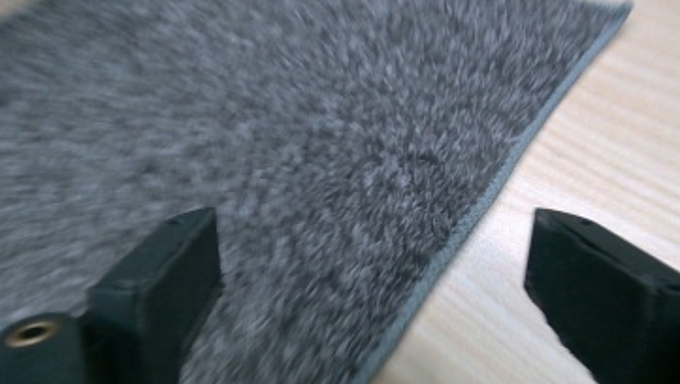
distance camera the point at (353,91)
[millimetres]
Approximately 190mm.
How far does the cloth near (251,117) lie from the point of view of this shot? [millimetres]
186mm.
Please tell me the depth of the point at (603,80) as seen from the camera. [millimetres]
About 186mm.
